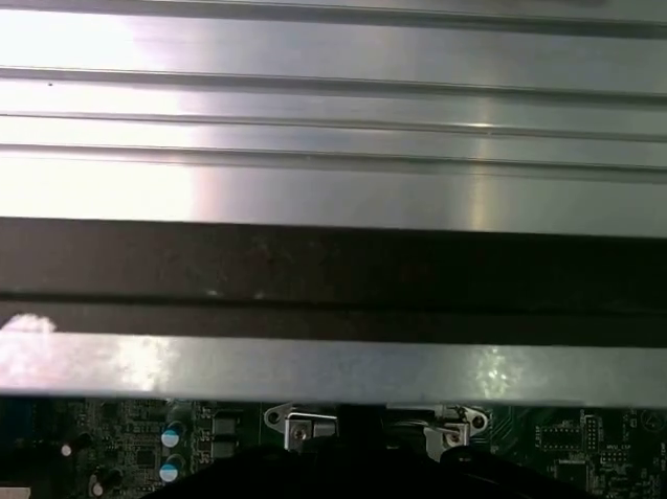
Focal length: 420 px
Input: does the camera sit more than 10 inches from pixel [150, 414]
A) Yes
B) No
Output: B)
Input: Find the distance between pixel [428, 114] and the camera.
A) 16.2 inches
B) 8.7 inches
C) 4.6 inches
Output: B)
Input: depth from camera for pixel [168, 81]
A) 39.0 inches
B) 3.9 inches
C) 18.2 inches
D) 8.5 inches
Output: D)
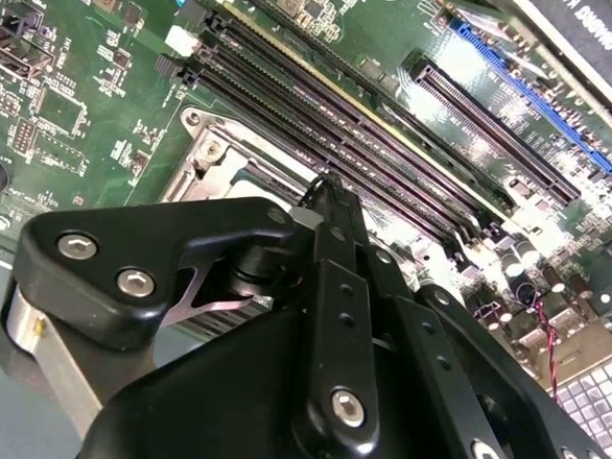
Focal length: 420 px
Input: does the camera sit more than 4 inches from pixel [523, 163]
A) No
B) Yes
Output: B)
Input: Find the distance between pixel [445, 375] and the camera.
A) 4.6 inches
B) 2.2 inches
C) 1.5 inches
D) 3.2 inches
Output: D)
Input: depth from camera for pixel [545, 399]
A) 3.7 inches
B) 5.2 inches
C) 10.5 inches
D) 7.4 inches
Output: A)
